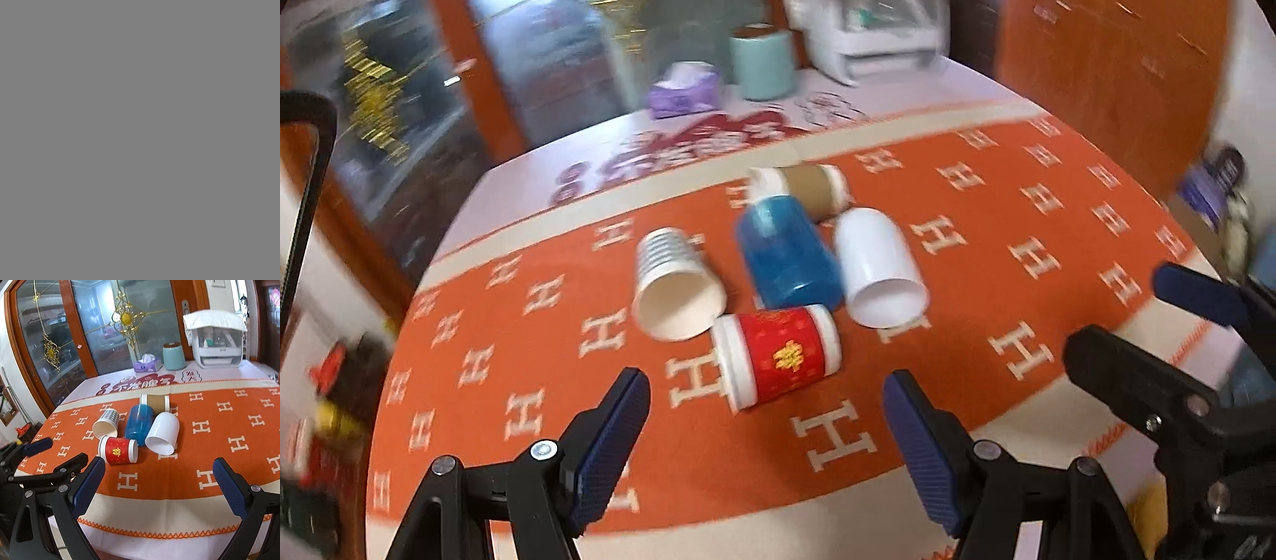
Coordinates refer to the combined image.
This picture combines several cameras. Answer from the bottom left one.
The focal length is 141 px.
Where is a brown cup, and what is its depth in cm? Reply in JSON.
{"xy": [156, 401], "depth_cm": 40.2}
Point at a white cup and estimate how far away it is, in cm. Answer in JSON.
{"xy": [163, 433], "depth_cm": 29.9}
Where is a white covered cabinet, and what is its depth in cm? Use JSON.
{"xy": [217, 340], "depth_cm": 56.4}
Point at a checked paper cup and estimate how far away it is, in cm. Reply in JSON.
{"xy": [107, 423], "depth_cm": 36.3}
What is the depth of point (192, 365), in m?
0.72
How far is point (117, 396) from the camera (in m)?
0.59
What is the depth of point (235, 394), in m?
0.45
